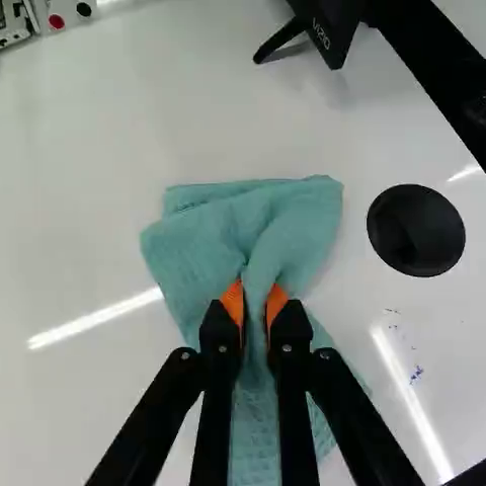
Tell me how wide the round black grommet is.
8.9 centimetres

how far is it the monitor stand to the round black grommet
19.8 centimetres

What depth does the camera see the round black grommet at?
22.0 centimetres

